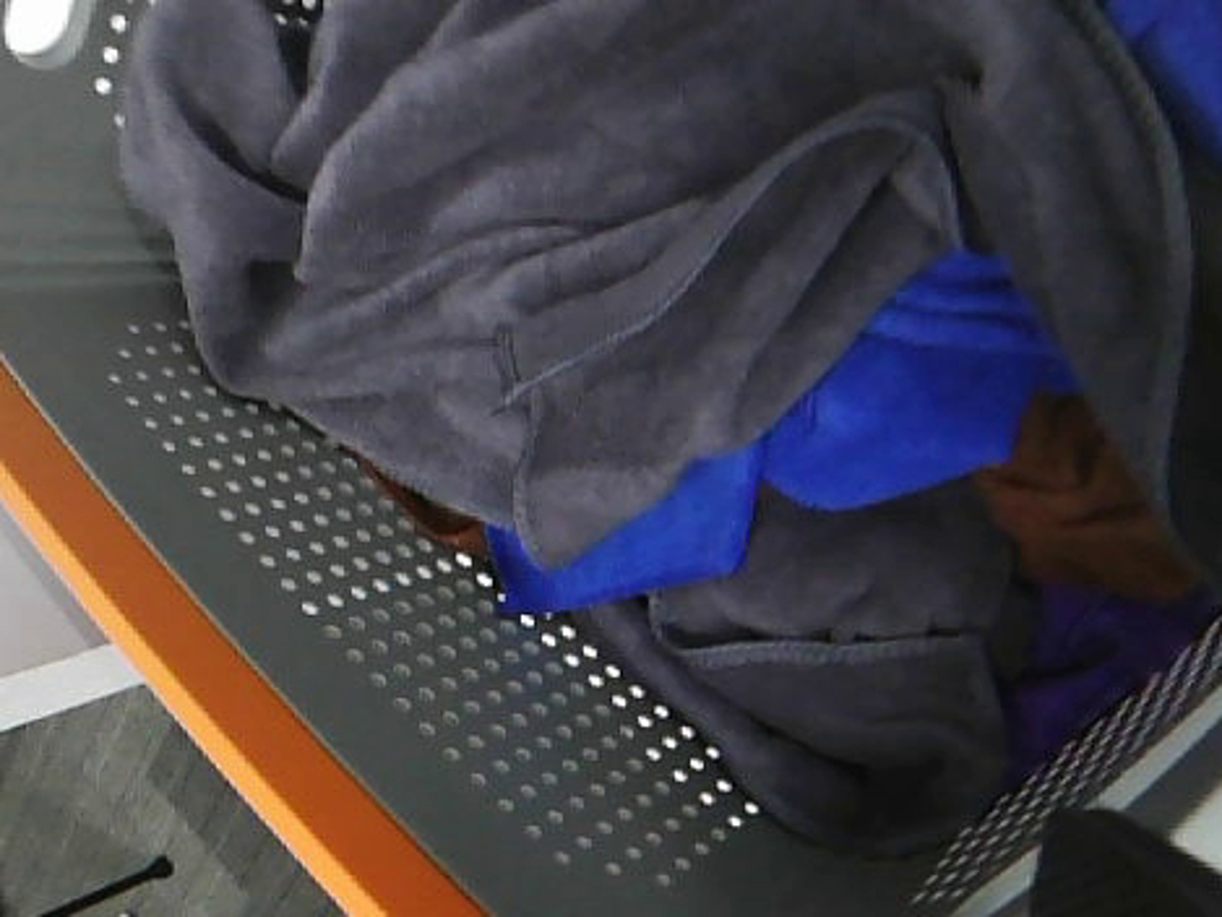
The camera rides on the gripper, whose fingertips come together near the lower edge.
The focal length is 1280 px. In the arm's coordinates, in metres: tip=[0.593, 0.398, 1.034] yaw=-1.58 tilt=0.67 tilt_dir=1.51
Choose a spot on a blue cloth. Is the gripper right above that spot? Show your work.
Blue cloth: pixel (900, 392)
Where the gripper would land: (1124, 469)
Offset right in the image ~ -0.061 m
Offset up in the image ~ 0.005 m
Image right, in the arm's axes = (cos(yaw), sin(yaw)) = (cos(-1.58), sin(-1.58)) = (-0.009, -1.000)
Image up, in the arm's axes = (-sin(yaw), cos(yaw)) = (1.000, -0.009)
Move = offset right * image right + offset up * image up = -0.061 * (-0.009, -1.000) + 0.005 * (1.000, -0.009) = (0.006, 0.061) m
Goal = tip + move = (0.593, 0.398) + (0.006, 0.061) = (0.599, 0.459) m
Distance to move = sqrt(0.006**2 + 0.061**2) = 0.061 m
Lined up (within 0.02 m)? 0.061 >= 0.02, so no
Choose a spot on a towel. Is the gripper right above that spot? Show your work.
Towel: pixel (600, 235)
Where the gripper would land: (1124, 469)
Offset right in the image ~ -0.140 m
Offset up in the image ~ 0.042 m
Image right, in the arm's axes = (cos(yaw), sin(yaw)) = (cos(-1.58), sin(-1.58)) = (-0.009, -1.000)
Image up, in the arm's axes = (-sin(yaw), cos(yaw)) = (1.000, -0.009)
Move = offset right * image right + offset up * image up = -0.140 * (-0.009, -1.000) + 0.042 * (1.000, -0.009) = (0.043, 0.140) m
Goal = tip + move = (0.593, 0.398) + (0.043, 0.140) = (0.636, 0.538) m
Distance to move = sqrt(0.043**2 + 0.140**2) = 0.146 m
Lined up (within 0.02 m)? 0.146 >= 0.02, so no
